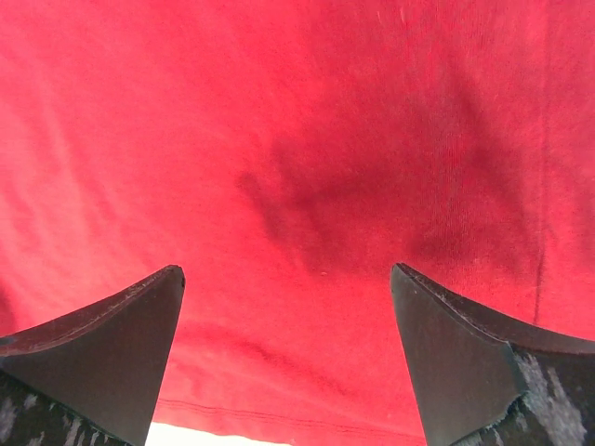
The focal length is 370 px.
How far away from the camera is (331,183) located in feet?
0.504

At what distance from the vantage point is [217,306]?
8.40 inches

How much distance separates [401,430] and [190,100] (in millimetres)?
216

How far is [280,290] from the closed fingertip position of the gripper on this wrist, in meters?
0.046

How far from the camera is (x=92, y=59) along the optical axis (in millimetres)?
160

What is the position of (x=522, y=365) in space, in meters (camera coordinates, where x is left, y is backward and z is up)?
(-0.038, -0.061, -0.024)

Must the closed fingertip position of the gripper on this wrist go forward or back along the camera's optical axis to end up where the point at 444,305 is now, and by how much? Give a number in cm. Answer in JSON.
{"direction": "back", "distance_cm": 5.2}

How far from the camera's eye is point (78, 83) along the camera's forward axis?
6.64 inches

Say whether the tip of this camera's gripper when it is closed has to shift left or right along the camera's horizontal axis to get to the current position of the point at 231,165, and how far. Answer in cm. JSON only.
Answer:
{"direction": "left", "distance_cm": 2.5}

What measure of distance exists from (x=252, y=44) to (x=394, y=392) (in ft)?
0.620

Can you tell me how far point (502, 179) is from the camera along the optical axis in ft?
0.433

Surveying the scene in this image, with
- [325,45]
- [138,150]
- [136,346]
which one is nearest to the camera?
[136,346]

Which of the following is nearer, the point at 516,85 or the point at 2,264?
the point at 516,85

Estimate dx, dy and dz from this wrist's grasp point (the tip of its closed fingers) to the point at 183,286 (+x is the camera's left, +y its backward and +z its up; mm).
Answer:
(42, -3, -6)

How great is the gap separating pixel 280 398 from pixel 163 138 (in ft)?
0.587

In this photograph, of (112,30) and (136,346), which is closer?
(136,346)

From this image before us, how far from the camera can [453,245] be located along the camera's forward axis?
150 millimetres

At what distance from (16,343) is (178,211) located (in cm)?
11.8

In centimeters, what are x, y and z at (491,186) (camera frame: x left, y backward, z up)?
(-7.1, -13.4, 1.4)

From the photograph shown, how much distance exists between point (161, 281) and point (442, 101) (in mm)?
116

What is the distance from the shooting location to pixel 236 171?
0.542ft

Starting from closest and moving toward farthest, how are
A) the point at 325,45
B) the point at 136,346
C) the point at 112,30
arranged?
the point at 136,346
the point at 325,45
the point at 112,30

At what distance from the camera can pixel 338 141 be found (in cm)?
14.4

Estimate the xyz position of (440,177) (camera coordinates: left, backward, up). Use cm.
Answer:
(-5.3, -13.8, 1.8)

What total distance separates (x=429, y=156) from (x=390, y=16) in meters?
0.050

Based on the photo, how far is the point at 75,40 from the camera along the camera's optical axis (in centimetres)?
15.8
